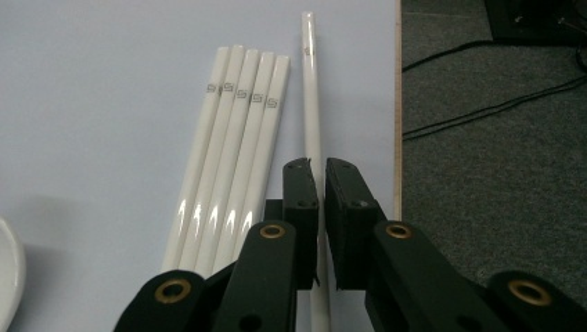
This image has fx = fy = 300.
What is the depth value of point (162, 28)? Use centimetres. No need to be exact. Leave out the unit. 18
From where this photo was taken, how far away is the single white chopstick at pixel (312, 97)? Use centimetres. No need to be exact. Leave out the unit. 14
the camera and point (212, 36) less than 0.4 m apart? Yep
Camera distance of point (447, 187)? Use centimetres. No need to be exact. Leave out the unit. 81
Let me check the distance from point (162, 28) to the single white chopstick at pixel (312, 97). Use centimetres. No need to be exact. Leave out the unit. 11
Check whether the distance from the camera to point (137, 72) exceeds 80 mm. Yep
